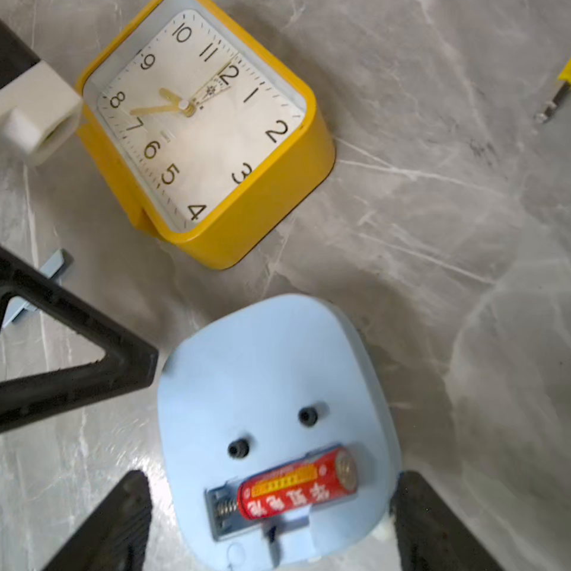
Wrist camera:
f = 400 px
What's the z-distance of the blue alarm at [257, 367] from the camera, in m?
Somewhere near 0.161m.
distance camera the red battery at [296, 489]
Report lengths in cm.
I'd say 13.4cm.
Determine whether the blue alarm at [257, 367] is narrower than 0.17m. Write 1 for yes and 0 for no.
1
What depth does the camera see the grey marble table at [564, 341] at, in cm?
Approximately 16.2cm.
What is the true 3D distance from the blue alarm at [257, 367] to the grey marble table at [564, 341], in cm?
Just about 12.5cm.
